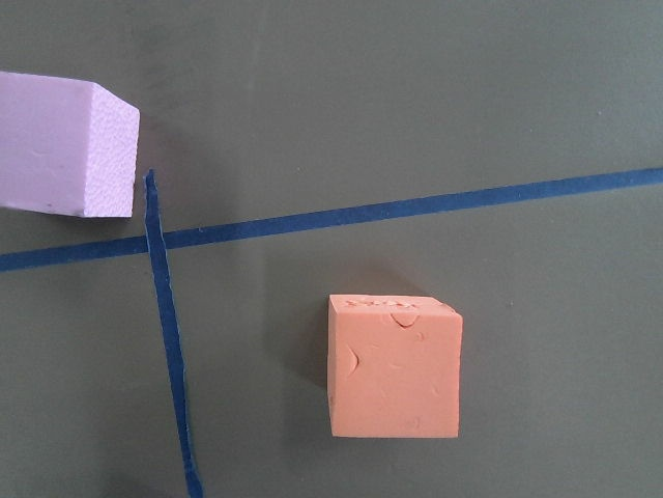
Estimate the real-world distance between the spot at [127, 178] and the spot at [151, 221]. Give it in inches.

1.1 inches

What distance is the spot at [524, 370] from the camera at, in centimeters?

29.1 centimeters

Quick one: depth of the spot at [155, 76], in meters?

0.269 meters

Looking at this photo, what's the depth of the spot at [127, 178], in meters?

0.261 meters

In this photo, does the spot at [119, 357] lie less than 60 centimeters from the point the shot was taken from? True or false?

true

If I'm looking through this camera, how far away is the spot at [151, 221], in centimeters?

27.3 centimeters

